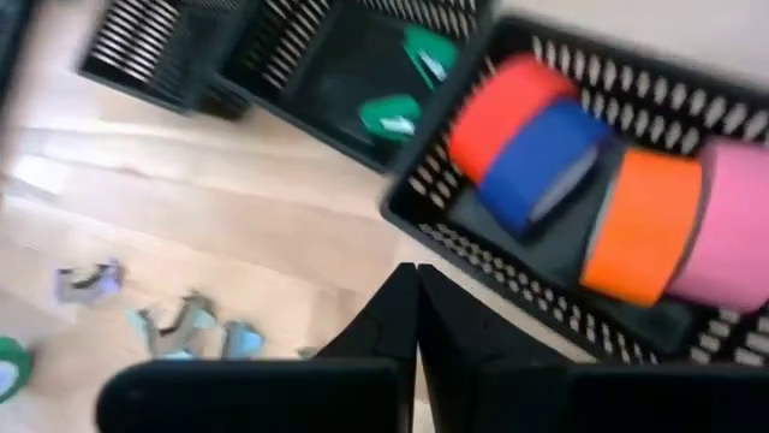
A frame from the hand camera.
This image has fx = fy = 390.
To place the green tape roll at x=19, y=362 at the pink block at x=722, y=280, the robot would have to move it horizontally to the right in the image.
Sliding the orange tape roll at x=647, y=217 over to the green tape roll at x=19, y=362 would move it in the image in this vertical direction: down.
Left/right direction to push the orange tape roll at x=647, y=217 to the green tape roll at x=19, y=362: left.
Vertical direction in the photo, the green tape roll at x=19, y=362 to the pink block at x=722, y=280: up.
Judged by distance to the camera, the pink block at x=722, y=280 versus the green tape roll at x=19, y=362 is closer.
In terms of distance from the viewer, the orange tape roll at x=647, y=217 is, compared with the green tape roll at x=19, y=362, closer.
